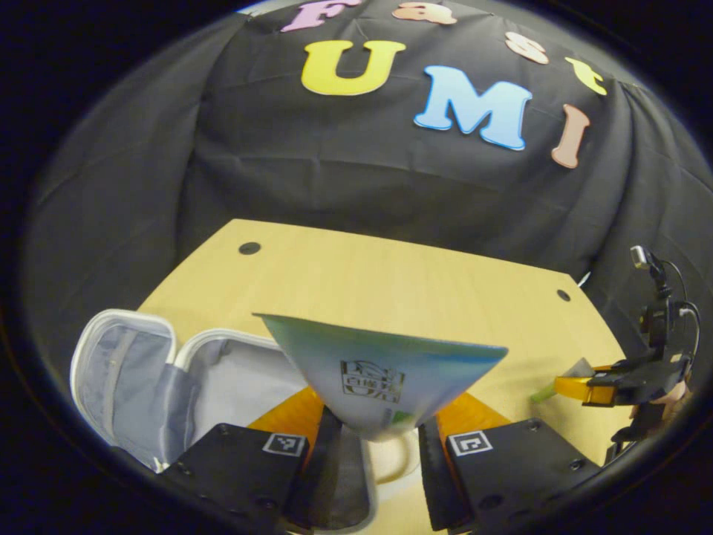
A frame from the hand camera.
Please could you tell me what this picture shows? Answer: A fisheye view shows a gripper holding a blue-green packet over a wooden table with an open grey-lined case, a second gripper on the right and colourful letters on a black curtain behind.
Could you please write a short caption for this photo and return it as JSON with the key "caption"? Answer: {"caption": "A gripper holds a packet above a light wooden table, with an open case nearby and a dark curtain behind"}
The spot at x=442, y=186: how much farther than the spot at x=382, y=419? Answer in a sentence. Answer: That's about 68.7 cm.
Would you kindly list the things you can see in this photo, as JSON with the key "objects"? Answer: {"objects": ["gripper", "blue-green packet", "open case with grey lining", "wooden table", "black curtain", "colourful letters", "second gripper"]}
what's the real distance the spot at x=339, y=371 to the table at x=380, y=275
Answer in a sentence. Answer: It comes to 49.1 cm.
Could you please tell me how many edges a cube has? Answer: Twelve edges
